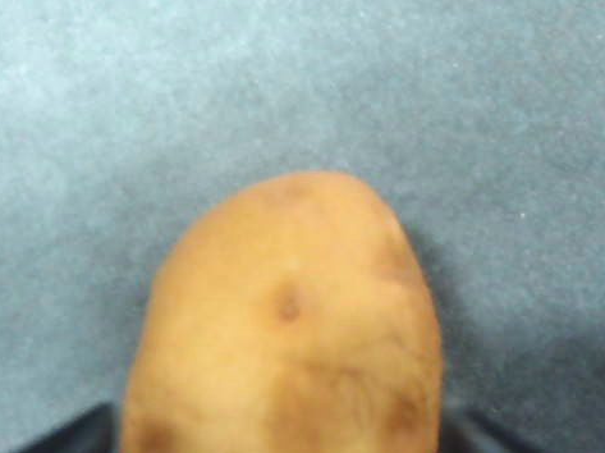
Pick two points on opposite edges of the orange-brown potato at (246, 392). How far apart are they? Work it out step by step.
Physical size ≈ 5.6 cm
Endpoints: (125, 392), (440, 392)
Size in the image = 440 - 125 = 315 px
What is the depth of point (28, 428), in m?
0.144
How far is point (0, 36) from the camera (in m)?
0.167
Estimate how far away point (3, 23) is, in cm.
16.7
